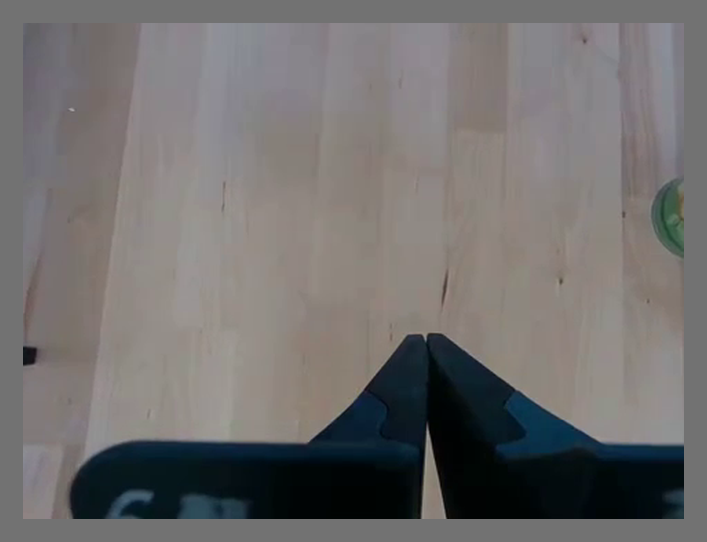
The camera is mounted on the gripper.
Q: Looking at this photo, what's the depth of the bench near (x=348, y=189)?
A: 13.1 inches
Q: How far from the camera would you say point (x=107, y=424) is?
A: 12.2 inches
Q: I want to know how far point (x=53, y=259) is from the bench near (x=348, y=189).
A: 8.4 inches
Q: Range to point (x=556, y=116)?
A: 13.5 inches
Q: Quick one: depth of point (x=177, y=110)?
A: 13.3 inches
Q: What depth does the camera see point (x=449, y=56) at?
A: 13.7 inches
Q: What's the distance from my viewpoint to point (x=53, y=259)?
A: 12.7 inches
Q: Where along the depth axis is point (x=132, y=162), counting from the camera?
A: 13.1 inches
